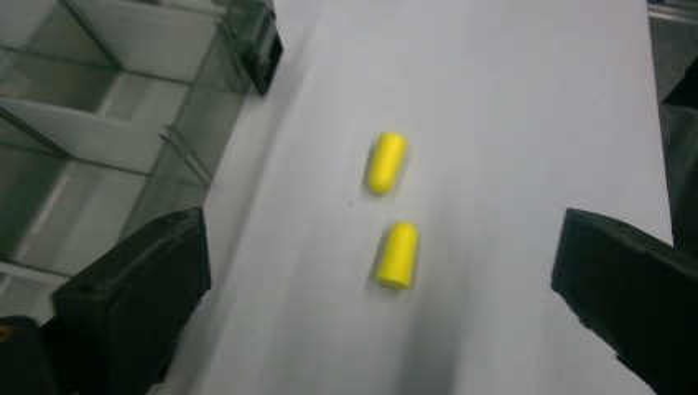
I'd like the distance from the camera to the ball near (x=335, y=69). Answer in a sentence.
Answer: I don't see any ball in this image.
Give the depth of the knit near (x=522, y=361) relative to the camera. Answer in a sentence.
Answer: I can't find the knit in this picture.
So how far away from us is the white worktop near (x=496, y=124) in this picture? Tell me briefly.
Answer: Around 165 millimeters.
